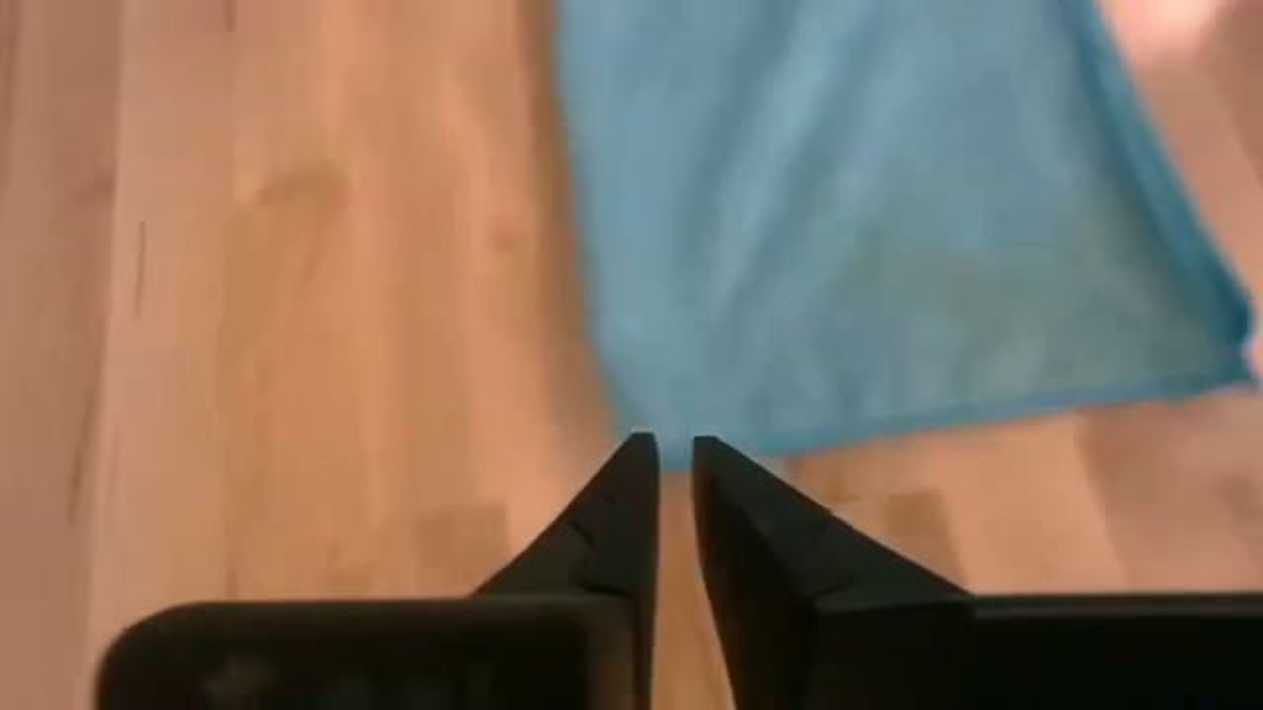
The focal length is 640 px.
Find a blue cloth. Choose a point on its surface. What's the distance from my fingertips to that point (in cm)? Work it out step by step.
Where the fingertips would meet: pixel (690, 461), depth ≈ 10.9 cm
Blue cloth: pixel (892, 237), depth ≈ 21.1 cm
Ahead = object depth − fingertip depth = 21.1 − 10.9 = 10.2 cm
Right of the fingertips ≈ 7.7 cm
Down from the fingertips ≈ -5.6 cm
Distance = √(ahead² + right² + down²) = √(10.2² + 7.7² + (-5.6)²) = 14.0 cm
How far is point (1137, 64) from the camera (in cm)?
22.3
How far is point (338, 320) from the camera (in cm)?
21.7
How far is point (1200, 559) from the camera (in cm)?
18.1
